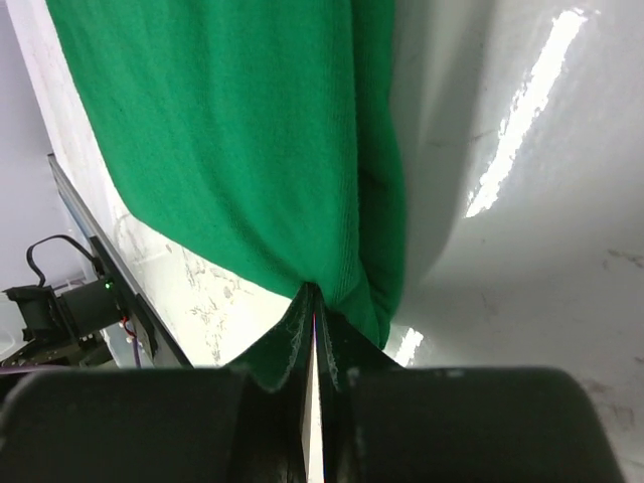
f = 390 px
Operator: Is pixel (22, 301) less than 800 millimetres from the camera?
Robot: Yes.
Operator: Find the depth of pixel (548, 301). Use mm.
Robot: 90 millimetres.
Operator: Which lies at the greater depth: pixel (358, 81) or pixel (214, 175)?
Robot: Pixel (214, 175).
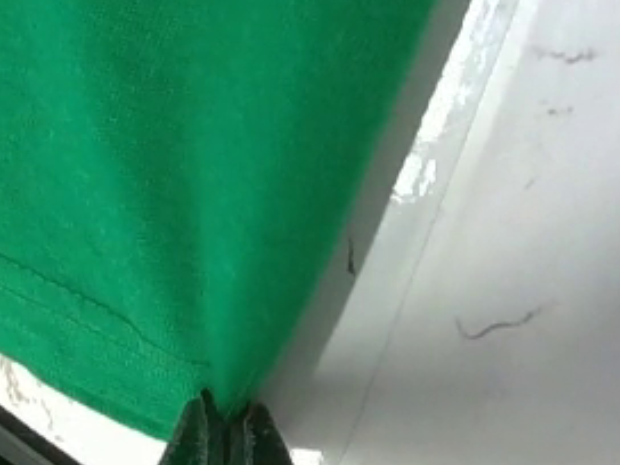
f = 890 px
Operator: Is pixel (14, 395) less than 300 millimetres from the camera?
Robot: Yes.
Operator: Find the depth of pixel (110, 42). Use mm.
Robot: 128 millimetres.
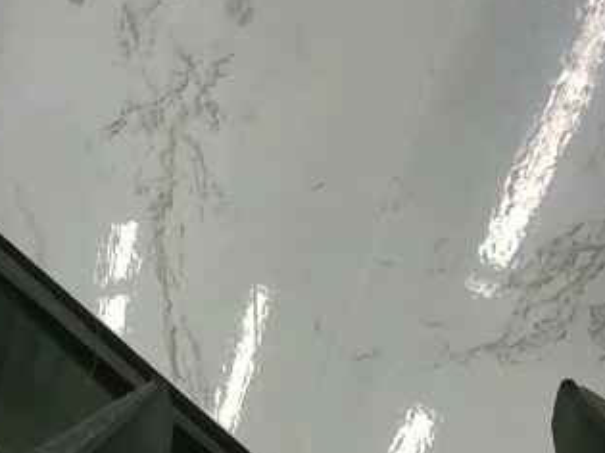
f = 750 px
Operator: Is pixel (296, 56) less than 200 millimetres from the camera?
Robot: No.
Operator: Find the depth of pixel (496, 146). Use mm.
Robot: 214 millimetres.
